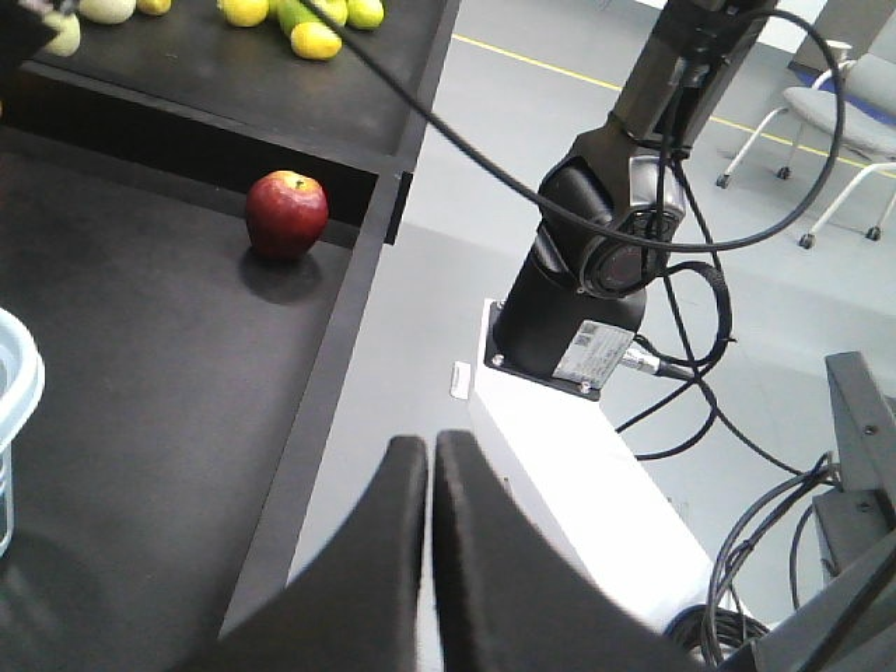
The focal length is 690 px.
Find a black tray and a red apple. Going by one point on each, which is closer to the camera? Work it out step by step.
Black tray: pixel (185, 349), depth ≈ 56.5 cm
Red apple: pixel (287, 210), depth ≈ 63.5 cm
Comparison: 56.5 < 63.5
Answer: black tray
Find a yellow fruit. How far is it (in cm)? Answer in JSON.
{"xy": [315, 42], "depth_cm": 105.5}
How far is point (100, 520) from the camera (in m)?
0.44
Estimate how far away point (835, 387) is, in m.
0.33
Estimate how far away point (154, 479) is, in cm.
46.8
